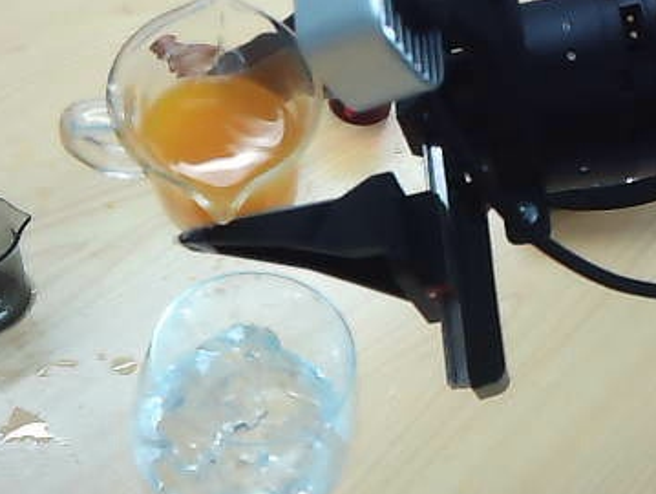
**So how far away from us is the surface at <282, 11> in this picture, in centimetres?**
72.1

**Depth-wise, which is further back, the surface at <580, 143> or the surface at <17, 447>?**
surface at <17, 447>

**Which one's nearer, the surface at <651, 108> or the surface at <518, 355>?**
surface at <651, 108>

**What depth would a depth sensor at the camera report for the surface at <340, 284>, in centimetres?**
53.7

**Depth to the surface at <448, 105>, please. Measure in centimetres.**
21.8

